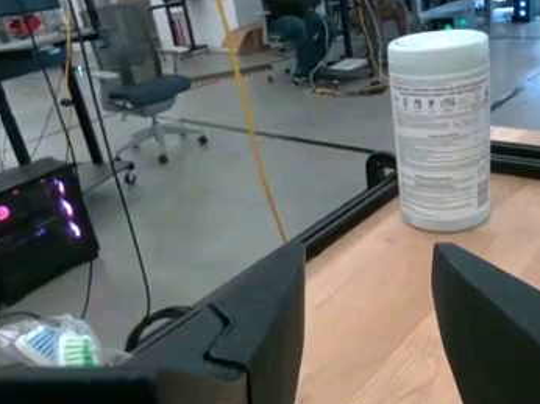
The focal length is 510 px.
Q: How far forward of the tool tip is the tall whitish canister at (437, 60), along the tool axis, in mm?
A: The tall whitish canister at (437, 60): 415 mm.
Q: Which way must you shift to be aligned with the tall whitish canister at (437, 60): left or right?
A: I'm going with right.
